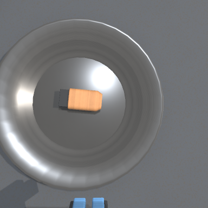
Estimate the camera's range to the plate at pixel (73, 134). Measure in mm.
~283 mm.
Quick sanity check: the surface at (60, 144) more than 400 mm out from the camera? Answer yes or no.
No.
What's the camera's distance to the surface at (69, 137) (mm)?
~282 mm.
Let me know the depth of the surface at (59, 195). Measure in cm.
~27.9 cm.
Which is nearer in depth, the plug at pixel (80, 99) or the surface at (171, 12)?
The plug at pixel (80, 99).
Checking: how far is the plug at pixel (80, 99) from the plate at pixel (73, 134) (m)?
~0.046 m.
